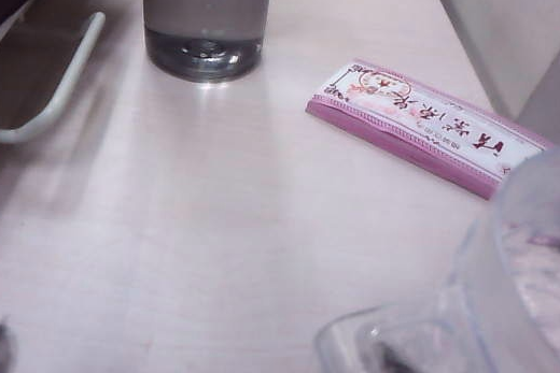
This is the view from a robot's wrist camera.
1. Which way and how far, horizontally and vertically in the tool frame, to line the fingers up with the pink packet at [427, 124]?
Move the gripper 11 cm right and 3 cm down.
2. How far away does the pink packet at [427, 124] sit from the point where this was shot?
It's about 25 cm away.
